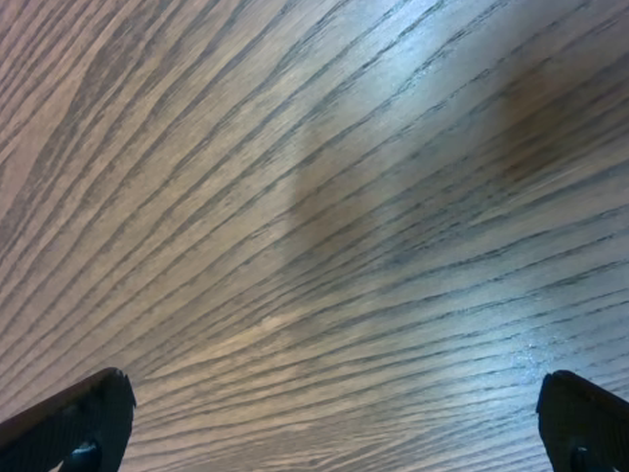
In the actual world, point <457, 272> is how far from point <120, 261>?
14.6 cm
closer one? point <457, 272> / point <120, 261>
Point <457, 272>
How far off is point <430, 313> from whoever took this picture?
15.6 cm
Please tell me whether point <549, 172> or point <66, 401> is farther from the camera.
Point <549, 172>
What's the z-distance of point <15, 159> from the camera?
19.8 cm
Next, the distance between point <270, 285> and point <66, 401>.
10.2 cm
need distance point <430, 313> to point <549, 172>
6.2 cm
